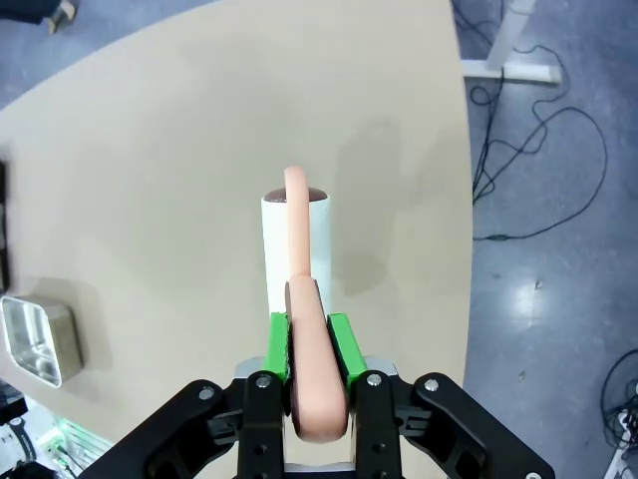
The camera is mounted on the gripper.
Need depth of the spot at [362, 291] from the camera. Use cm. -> approx. 32 cm
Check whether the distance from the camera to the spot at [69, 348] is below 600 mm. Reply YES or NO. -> YES
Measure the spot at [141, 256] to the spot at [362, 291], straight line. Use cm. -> approx. 26 cm
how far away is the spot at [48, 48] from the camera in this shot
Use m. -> approx. 1.57 m
